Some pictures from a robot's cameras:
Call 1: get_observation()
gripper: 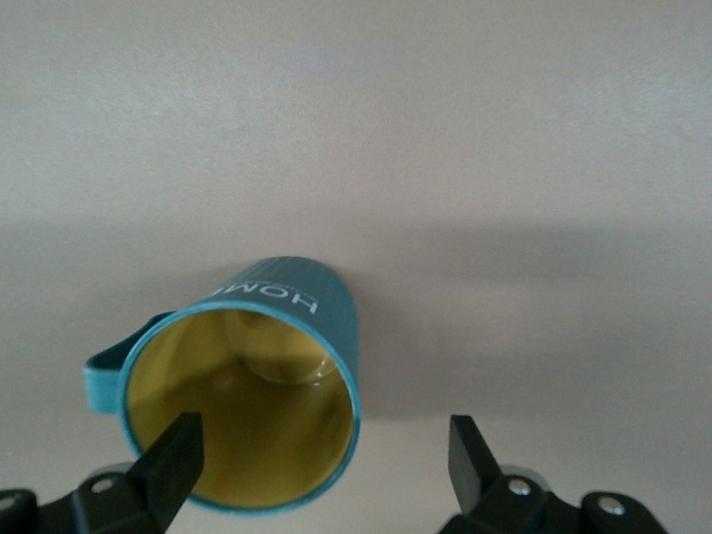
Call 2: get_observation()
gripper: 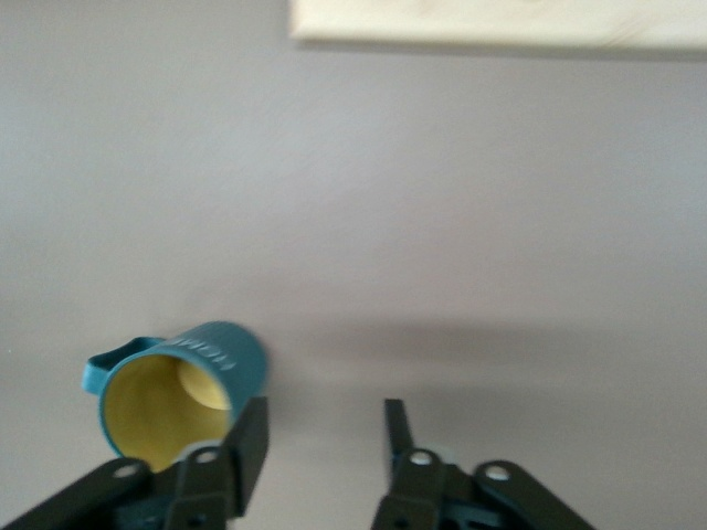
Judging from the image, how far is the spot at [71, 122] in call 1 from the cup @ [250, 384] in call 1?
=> About 16.6 cm apart.
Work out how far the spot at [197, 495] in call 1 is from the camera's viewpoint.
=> 15.8 cm.
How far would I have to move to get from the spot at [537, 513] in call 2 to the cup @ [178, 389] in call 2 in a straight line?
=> Estimated: 30.0 cm.
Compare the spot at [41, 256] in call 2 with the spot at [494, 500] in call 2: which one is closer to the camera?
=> Closer: the spot at [494, 500] in call 2
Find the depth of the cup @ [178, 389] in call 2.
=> Around 33.0 cm.
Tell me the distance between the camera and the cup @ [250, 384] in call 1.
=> 23.9 cm.
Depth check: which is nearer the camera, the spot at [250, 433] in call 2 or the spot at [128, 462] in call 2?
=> That would be the spot at [128, 462] in call 2.
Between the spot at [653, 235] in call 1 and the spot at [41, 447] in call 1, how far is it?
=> ~37.5 cm
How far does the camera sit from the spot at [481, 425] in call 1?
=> Close to 25.3 cm.
